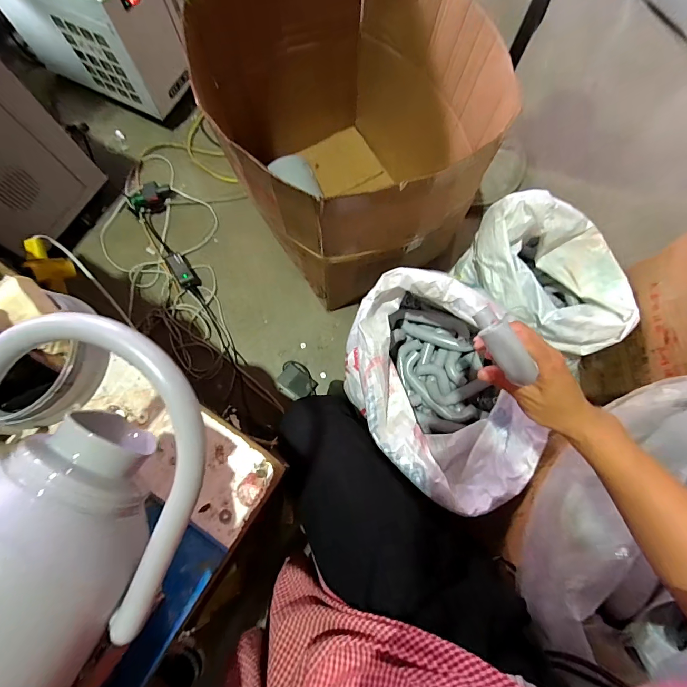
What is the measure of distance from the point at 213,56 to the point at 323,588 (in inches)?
43.85

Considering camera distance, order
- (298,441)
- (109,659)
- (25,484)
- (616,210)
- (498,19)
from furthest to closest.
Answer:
1. (498,19)
2. (616,210)
3. (298,441)
4. (109,659)
5. (25,484)

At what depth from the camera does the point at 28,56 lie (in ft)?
4.236

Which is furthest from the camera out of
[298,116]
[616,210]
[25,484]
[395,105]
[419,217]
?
[616,210]

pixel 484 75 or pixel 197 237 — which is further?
pixel 197 237

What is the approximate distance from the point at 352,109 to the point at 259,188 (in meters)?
0.711

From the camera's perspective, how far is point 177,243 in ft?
4.078

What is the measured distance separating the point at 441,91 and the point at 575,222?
468 mm

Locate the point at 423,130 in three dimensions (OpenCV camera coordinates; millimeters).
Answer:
(229, -616, 1072)

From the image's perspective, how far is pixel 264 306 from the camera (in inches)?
47.99

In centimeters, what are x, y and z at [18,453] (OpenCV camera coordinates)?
(-22.6, 7.6, 26.6)

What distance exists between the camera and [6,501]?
0.818ft

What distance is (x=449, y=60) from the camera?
878mm

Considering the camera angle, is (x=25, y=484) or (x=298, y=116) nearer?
(x=25, y=484)

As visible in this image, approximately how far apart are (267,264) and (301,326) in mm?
246

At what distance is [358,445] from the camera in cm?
60.5

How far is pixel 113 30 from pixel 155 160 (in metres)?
0.373

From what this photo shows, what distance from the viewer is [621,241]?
1462 millimetres

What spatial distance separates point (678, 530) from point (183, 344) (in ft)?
3.739

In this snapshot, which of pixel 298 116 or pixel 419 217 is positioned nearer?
pixel 419 217

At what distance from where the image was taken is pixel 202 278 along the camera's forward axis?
1.222 m

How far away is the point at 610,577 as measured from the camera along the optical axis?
0.445 m

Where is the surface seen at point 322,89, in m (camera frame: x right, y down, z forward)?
(-0.067, -0.812, 1.181)
